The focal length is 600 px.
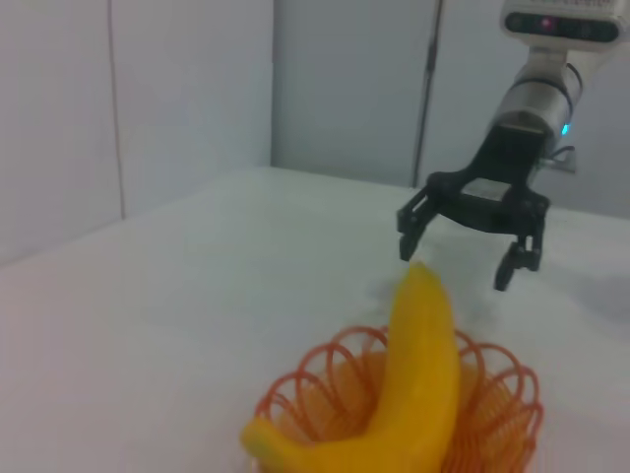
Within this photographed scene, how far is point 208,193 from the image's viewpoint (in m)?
0.806

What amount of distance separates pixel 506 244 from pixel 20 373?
501mm

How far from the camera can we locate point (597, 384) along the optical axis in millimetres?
411

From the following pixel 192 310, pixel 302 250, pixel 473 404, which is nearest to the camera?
pixel 473 404

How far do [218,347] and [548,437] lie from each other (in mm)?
222

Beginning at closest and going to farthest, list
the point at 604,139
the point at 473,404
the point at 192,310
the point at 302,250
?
the point at 473,404 → the point at 192,310 → the point at 302,250 → the point at 604,139

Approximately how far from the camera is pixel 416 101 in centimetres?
88.3

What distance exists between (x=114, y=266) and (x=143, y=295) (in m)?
0.073

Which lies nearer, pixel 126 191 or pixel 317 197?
pixel 126 191

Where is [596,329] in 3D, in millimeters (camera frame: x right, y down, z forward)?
(233, 73, 490)

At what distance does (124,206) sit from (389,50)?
1.469 feet

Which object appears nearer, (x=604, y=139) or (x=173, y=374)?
(x=173, y=374)

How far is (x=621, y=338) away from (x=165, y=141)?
522 mm

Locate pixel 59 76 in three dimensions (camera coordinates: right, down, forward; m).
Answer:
(-0.230, -0.151, 0.560)

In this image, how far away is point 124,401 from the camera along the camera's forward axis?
0.365 m

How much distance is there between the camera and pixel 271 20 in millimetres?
904

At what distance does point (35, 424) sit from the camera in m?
0.342

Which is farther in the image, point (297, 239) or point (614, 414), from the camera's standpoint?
point (297, 239)

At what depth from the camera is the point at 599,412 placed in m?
0.381

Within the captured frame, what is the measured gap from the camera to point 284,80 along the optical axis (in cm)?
95.1

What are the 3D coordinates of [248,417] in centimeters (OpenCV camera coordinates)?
(-3.5, 10.5, 35.6)

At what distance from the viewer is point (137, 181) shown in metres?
0.689

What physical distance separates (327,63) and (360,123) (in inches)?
4.09
